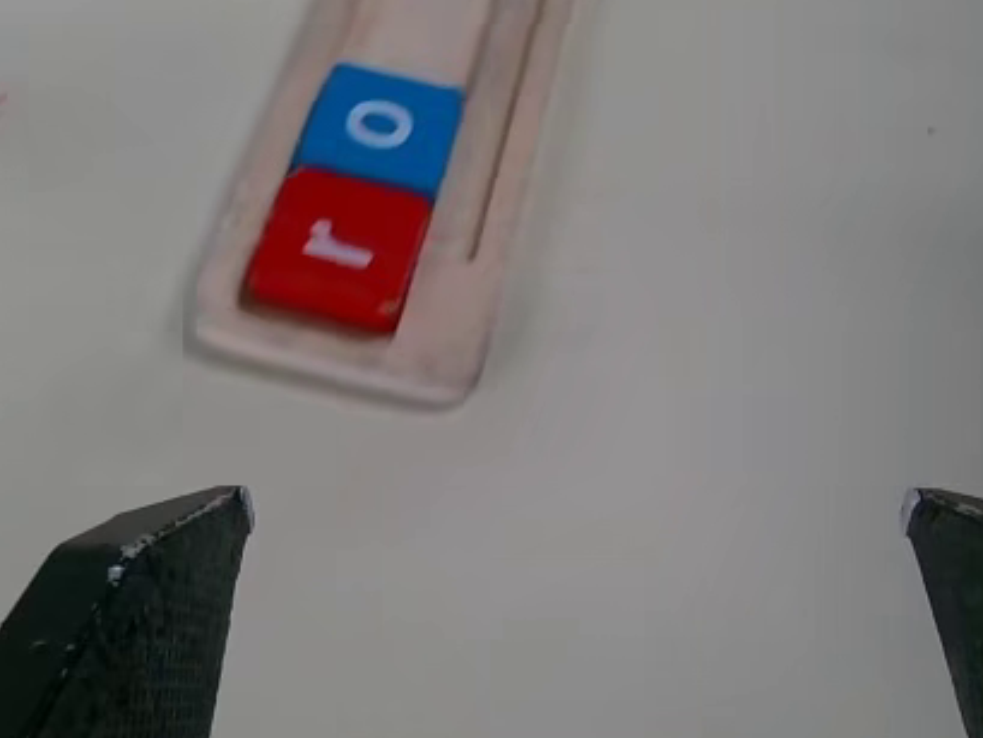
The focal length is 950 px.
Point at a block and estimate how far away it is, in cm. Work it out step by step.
Pixel: (332, 260)
Edge pixels: (265, 230), (411, 269)
Size in pixels = sqrt((411 - 265)**2 + (269 - 230)**2) = 151 px
Real size ~ 3.0 cm
Distance from the camera = focal length * real size / size in pixels = 950 * 3.0 / 151 = 18.9 cm
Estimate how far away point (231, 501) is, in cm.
9.7
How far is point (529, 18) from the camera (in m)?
0.235
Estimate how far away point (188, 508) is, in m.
0.089
